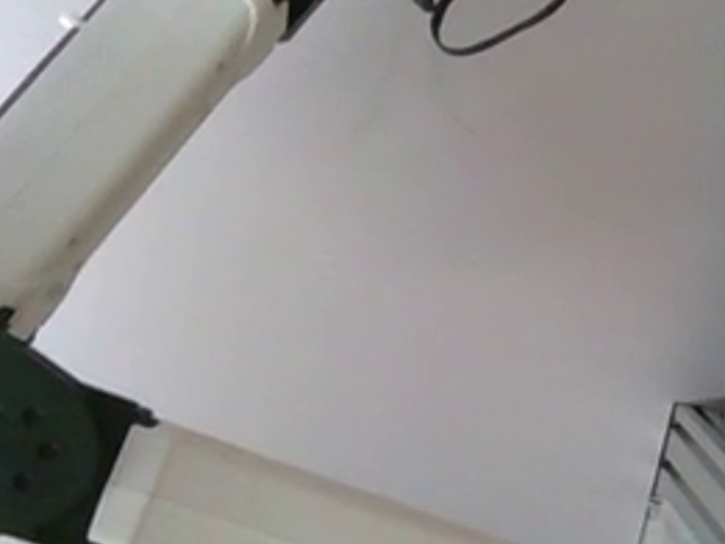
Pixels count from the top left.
Measured from the camera, the farther of the point at (68, 267) and the point at (501, 381) is the point at (501, 381).
The distance between the lens and the point at (12, 195) is 44.2 cm.
From where the picture was taken, the point at (359, 184) is about 71.1 cm away.
Looking through the camera, the point at (695, 145) is about 70.7 cm away.
Relative to the camera, the point at (570, 104) sits at a depth of 70.0 cm.
The point at (695, 145) and the point at (587, 117) sit about 7.6 cm from each other.
Seen from the camera, the point at (587, 117) lies at a depth of 70.3 cm.
